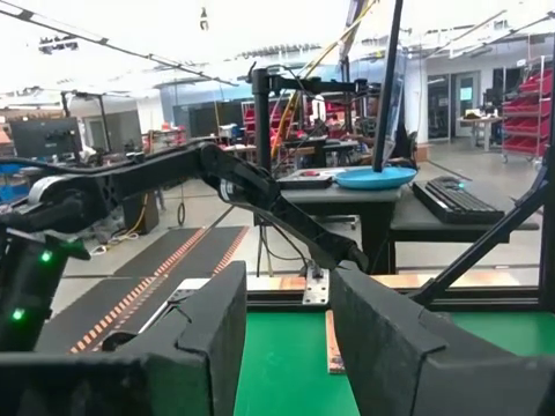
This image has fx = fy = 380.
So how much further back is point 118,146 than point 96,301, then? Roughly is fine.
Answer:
Point 118,146 sits 8 ft further back.
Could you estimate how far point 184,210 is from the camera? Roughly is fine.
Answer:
The camera is 17 ft from point 184,210.
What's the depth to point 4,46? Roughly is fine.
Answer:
I'd say 16 ft.
